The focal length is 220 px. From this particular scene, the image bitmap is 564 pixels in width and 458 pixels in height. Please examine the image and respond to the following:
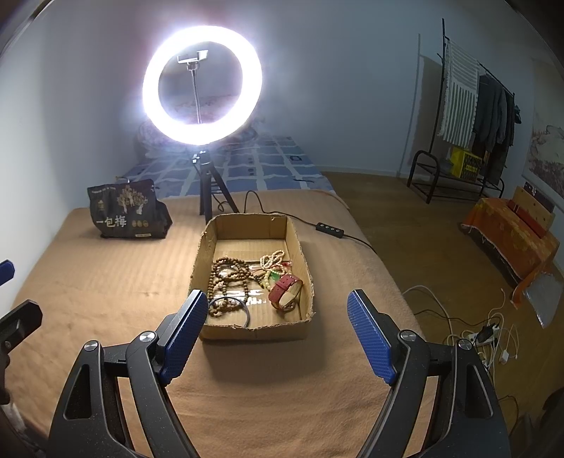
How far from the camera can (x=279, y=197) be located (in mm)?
665

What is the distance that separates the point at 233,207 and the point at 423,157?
1.93 meters

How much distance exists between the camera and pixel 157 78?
31.0 cm

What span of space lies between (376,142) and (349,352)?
1.91 metres

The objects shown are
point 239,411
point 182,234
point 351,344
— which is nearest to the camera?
point 239,411

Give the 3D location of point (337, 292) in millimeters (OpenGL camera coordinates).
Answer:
(108, -106, -370)

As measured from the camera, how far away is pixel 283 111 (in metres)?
1.50

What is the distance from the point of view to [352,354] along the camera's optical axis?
273mm

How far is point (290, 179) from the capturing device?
0.82 m

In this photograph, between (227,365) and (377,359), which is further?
(227,365)

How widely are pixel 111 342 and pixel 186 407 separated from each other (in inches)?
6.70

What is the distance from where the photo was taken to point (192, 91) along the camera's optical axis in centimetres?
34.0

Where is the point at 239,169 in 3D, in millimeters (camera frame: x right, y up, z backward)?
(-162, 275, -897)

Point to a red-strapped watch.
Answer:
(285, 291)

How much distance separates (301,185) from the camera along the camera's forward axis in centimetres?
76.7

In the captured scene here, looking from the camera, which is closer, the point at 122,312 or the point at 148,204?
the point at 122,312

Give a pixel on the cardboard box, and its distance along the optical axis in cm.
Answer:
(253, 329), 24.6 cm

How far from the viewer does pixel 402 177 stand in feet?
6.21

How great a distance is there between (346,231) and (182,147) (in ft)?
3.36
